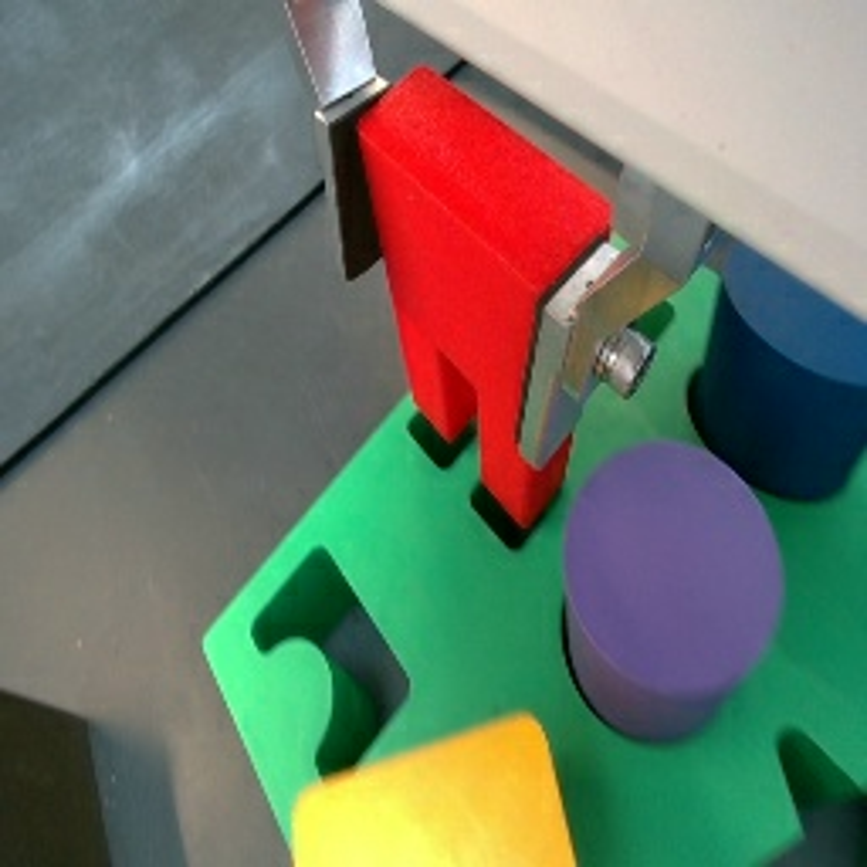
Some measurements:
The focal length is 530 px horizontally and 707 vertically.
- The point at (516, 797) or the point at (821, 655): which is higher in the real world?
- the point at (516, 797)
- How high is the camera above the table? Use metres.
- ~0.232 m
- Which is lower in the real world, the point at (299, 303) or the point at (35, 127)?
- the point at (299, 303)
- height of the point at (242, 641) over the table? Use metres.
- ~0.049 m
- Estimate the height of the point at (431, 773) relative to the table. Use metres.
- ~0.099 m
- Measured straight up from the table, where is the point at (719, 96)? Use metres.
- ~0.189 m
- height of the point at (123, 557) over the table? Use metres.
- ~0.000 m
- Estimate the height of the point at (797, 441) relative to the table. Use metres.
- ~0.075 m
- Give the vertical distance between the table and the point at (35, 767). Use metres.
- ~0.034 m
